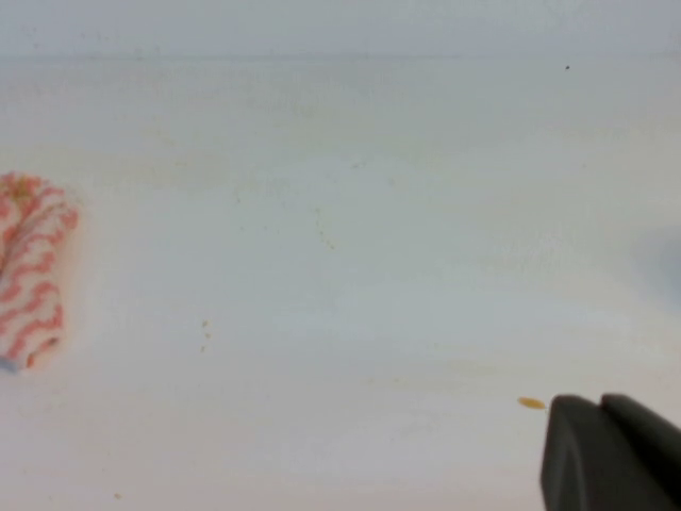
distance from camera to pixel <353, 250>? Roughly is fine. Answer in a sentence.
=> From where the picture was taken, pixel <353, 250> is about 35 centimetres away.
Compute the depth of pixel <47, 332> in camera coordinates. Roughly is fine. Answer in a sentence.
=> From the viewpoint of this photo, pixel <47, 332> is 28 centimetres away.
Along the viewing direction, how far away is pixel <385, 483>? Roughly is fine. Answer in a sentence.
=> Looking through the camera, pixel <385, 483> is about 25 centimetres away.
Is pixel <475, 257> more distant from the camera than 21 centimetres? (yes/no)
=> yes
